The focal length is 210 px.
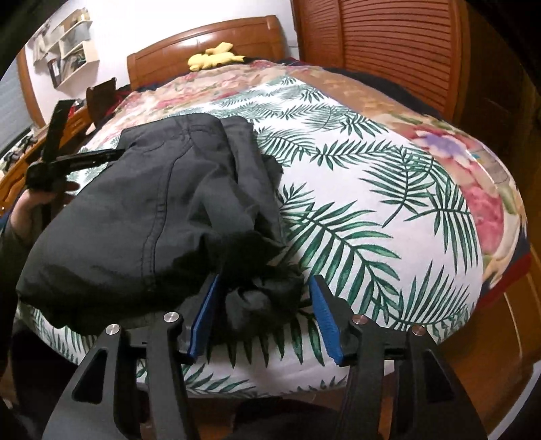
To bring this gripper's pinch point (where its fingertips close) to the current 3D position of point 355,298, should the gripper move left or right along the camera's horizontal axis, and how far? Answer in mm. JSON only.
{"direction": "right", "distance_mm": 58}

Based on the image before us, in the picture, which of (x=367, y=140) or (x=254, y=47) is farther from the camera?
(x=254, y=47)

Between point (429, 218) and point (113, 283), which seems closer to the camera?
point (113, 283)

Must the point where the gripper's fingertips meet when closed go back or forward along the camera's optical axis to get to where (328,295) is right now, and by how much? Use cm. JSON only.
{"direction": "back", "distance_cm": 3.6}

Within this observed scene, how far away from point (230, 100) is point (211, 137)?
19.04 inches

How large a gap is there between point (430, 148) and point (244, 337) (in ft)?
0.925

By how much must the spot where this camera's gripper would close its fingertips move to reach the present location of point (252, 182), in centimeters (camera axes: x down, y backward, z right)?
(-7.0, -3.6, -1.1)

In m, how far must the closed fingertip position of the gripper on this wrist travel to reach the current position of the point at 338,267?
0.052

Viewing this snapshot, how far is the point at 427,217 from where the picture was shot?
0.137m

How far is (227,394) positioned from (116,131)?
1.075m

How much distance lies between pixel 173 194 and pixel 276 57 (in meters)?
2.029

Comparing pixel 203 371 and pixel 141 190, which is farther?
pixel 141 190

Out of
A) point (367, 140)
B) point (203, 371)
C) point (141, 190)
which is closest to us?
point (203, 371)

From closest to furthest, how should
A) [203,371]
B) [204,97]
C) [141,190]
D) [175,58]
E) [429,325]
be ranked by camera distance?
[429,325] < [203,371] < [141,190] < [204,97] < [175,58]

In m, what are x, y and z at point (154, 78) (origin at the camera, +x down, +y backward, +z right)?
(-1.372, -1.382, -1.037)

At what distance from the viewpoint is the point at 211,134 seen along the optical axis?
0.680 feet

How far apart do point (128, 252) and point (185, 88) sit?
1.455 metres

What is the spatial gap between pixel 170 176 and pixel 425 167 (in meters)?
0.247

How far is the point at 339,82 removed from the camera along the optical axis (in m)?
0.429

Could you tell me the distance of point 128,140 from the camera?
0.833 feet

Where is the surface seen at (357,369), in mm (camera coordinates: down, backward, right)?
(45, -49, 29)

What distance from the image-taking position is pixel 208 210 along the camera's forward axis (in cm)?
12.7

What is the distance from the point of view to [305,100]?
40.4 centimetres

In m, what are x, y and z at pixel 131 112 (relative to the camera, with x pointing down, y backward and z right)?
(-0.762, -1.042, -0.909)

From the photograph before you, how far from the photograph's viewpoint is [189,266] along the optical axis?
0.114m

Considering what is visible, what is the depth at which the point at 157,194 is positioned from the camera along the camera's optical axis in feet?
0.471

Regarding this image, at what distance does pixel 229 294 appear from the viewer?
116 millimetres
